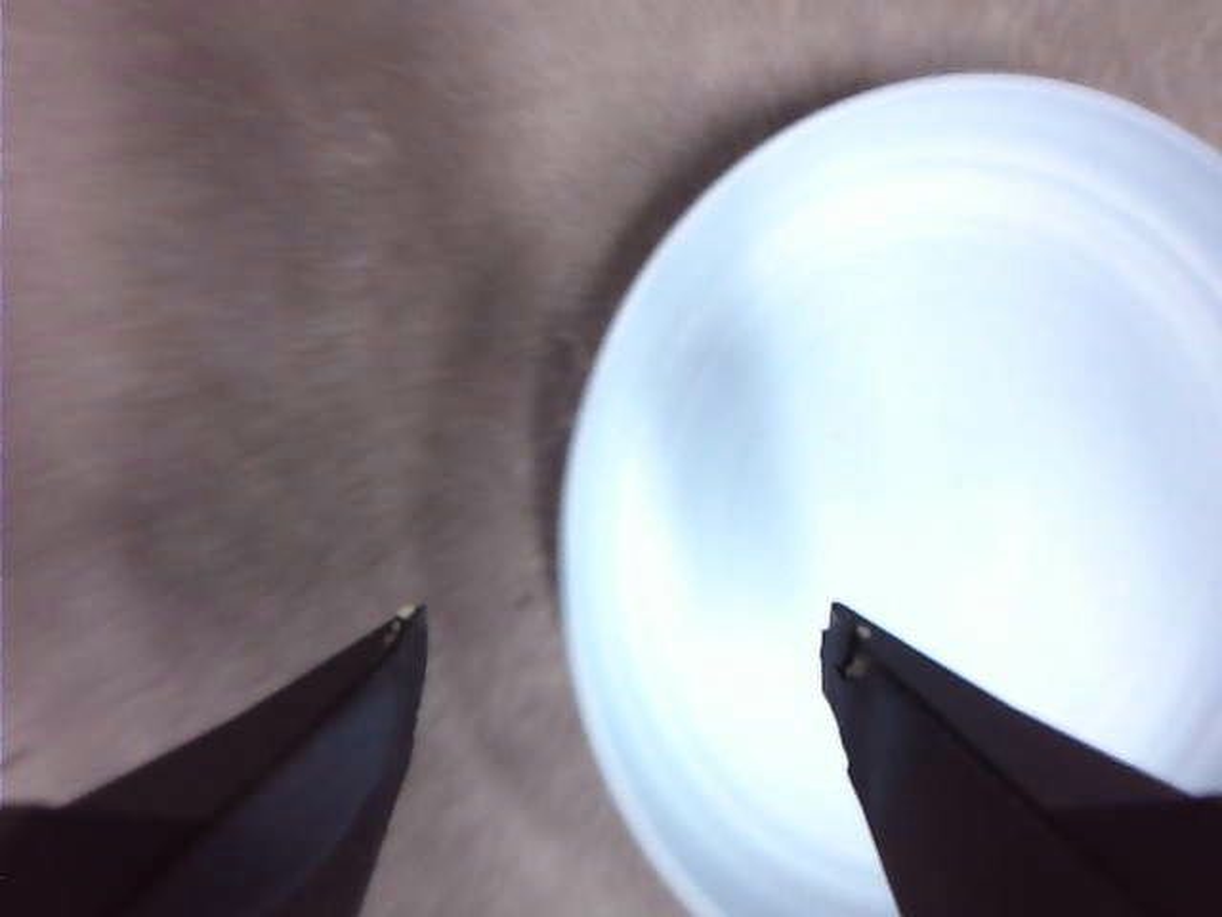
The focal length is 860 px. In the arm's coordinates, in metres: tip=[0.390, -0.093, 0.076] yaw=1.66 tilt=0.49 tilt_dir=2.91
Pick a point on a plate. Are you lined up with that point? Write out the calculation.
Plate: at (905, 383)
Going straight down, the gripper lands at: (588, 613)
Gap right in the image ≈ 0.077 m
Gap up in the image ≈ 0.052 m
Image right, in the arm's axes = (cos(yaw), sin(yaw)) = (cos(1.66), sin(1.66)) = (-0.089, 0.996)
Image up, in the arm's axes = (-sin(yaw), cos(yaw)) = (-0.996, -0.089)
Move = gap right × image right + gap up × image up = 0.077 × (-0.089, 0.996) + 0.052 × (-0.996, -0.089) = (-0.059, 0.072) m
Goal = tip + move = (0.390, -0.093) + (-0.059, 0.072) = (0.331, -0.021) m
Length of the move = √((-0.059)² + 0.072²) = 0.093 m
Lined up (within 0.02 m)? 0.093 ≥ 0.02, so no
